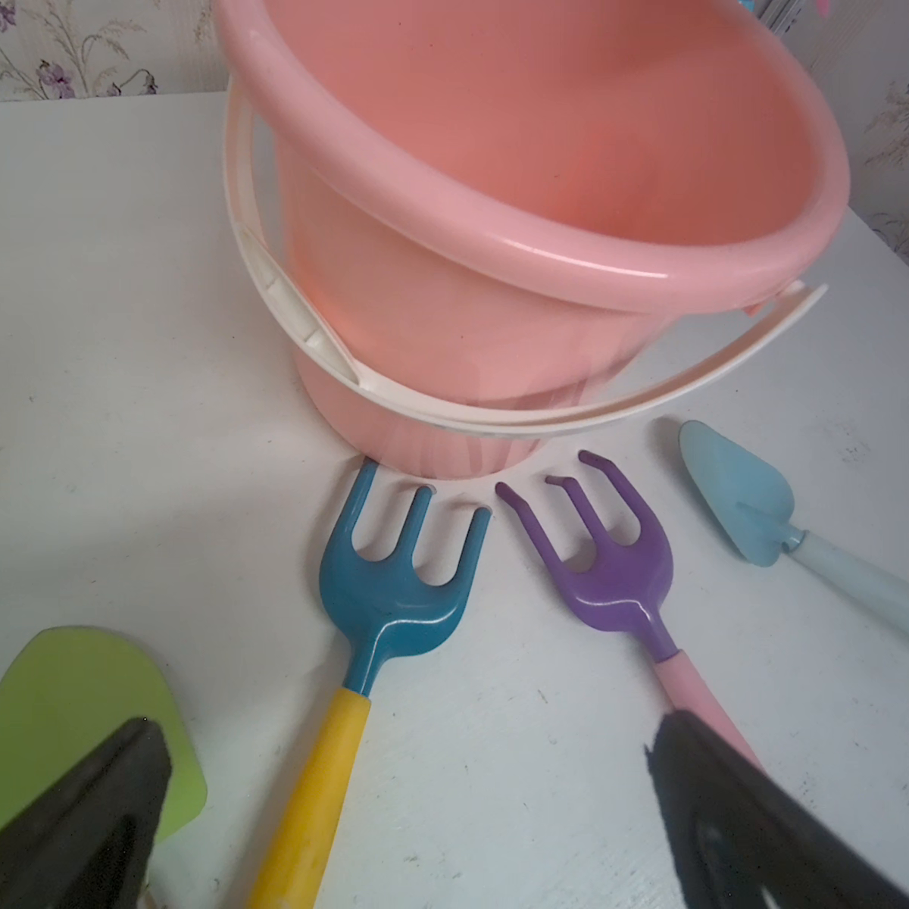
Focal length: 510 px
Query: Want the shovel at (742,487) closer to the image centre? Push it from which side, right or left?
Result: right
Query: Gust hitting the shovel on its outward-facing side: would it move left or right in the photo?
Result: left
